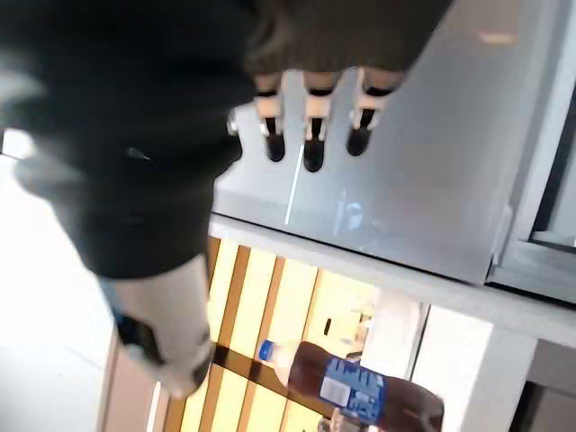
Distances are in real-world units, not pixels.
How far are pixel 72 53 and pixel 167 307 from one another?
0.063 meters

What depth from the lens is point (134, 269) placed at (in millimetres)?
73

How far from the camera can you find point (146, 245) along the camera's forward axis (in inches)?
2.76

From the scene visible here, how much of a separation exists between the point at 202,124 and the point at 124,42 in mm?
18

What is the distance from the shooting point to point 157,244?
0.071 meters

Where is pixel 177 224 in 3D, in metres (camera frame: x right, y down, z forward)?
(-0.024, -0.001, 0.071)

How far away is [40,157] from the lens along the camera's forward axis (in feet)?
0.185

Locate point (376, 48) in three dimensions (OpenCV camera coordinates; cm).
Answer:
(2.6, -4.6, 7.3)

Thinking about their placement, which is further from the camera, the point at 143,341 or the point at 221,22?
the point at 143,341

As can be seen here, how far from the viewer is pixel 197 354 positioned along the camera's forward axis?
0.315 ft

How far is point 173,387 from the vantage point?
100 millimetres

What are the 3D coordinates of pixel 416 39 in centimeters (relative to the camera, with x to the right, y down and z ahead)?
(3.6, -4.9, 7.3)

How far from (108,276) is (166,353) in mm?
33

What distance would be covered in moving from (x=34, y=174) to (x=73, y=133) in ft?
0.048

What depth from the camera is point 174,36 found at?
0.048 metres

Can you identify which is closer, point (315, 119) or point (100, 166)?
point (100, 166)

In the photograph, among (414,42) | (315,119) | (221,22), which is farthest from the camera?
(315,119)

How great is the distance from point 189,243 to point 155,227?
0.034ft

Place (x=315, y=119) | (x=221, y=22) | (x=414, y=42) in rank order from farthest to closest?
(x=315, y=119) → (x=414, y=42) → (x=221, y=22)

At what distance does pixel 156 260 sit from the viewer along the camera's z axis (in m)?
0.073

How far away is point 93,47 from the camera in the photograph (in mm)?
46

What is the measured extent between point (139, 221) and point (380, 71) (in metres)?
0.081

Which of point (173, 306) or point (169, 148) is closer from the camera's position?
point (169, 148)
